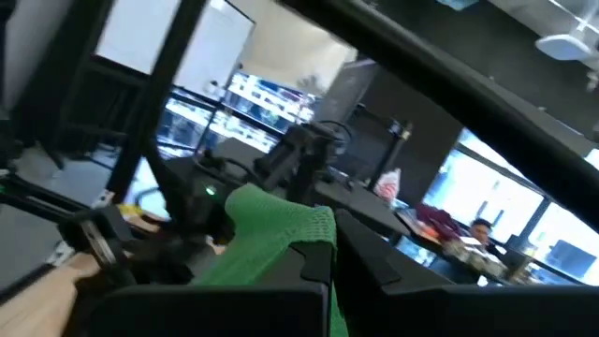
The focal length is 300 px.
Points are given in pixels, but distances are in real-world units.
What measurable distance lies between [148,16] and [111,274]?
109.22 inches

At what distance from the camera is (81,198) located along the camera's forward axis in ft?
6.586

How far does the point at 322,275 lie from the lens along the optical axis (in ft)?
0.203

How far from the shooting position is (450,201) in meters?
3.546

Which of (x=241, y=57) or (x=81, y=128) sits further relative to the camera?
(x=241, y=57)

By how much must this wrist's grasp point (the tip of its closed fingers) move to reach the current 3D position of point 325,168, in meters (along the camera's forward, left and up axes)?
(0.481, -0.028, 0.022)

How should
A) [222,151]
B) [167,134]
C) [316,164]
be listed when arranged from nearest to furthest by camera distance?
[316,164], [222,151], [167,134]

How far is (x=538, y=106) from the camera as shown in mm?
3384

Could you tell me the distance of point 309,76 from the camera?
336.4cm

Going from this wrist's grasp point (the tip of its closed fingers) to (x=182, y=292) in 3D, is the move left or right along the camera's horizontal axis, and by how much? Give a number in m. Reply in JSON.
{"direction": "left", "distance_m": 0.025}

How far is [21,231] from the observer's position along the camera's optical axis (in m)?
0.540

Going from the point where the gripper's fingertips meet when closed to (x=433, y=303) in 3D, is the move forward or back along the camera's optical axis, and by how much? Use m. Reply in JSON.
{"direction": "back", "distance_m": 0.070}

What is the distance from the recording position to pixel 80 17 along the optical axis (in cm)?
221.7

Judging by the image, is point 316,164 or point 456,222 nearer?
point 316,164

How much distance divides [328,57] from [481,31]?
1699 mm

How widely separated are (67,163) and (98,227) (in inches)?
105.25

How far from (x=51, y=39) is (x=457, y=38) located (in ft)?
12.417

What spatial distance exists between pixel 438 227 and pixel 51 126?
3.082 meters

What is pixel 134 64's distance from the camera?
249.0 cm

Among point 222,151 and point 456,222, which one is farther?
point 456,222

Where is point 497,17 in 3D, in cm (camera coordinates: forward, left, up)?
(324.6, -208.6, 166.0)

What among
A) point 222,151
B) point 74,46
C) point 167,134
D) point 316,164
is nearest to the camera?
point 316,164

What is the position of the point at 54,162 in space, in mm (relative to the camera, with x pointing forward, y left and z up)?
(2260, 1903, 56)

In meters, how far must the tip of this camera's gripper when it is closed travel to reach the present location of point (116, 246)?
0.254

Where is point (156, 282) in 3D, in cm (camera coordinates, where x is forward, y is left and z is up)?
(29.0, 14.4, -10.9)

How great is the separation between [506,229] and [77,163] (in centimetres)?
446.0

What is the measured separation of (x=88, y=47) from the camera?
219.8 centimetres
